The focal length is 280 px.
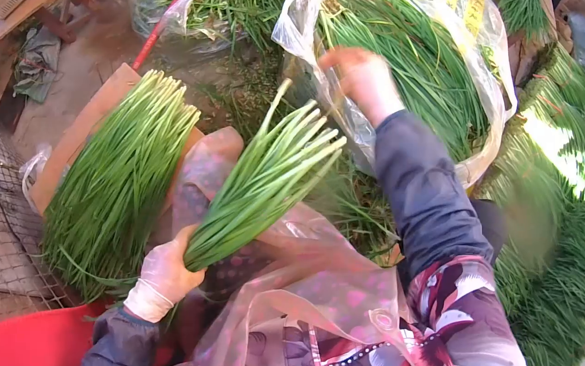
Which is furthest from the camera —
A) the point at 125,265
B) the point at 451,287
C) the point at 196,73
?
the point at 196,73

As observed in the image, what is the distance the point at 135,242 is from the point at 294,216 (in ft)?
1.08

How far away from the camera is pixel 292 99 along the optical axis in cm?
72.0

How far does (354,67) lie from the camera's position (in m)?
0.34

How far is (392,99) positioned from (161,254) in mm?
352

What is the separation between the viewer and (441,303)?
23.2 centimetres

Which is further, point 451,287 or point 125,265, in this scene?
point 125,265

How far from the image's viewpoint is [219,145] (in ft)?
1.66

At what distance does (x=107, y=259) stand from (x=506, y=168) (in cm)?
110.0

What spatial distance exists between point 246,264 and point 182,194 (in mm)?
147

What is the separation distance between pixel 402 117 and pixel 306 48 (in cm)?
28.9

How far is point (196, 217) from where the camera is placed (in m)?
0.41

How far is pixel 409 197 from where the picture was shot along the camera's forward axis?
0.990 ft

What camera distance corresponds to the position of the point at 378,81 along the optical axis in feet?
1.08

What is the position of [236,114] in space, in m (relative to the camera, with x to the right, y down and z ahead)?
(-0.169, -0.206, 0.829)

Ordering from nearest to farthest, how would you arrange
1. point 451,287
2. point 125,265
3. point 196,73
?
1. point 451,287
2. point 125,265
3. point 196,73

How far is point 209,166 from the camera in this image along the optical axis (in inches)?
17.19

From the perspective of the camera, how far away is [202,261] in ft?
1.10

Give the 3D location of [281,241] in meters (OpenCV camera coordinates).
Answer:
(-0.016, 0.087, 0.417)

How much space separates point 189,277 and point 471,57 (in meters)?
0.76

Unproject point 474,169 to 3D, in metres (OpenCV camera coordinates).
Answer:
(0.413, -0.027, 0.542)

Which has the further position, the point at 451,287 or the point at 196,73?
the point at 196,73
